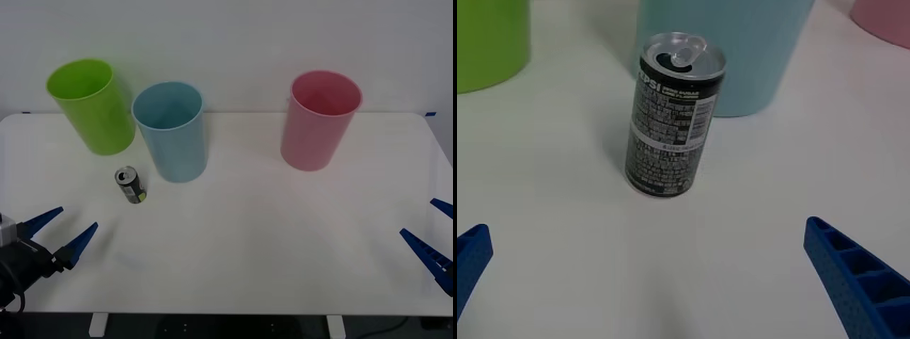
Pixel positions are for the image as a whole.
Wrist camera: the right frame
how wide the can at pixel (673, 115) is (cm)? Approx. 5.0 centimeters
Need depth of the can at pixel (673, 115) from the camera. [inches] Approx. 9.7 inches
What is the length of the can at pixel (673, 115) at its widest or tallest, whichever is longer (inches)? Approx. 4.4 inches
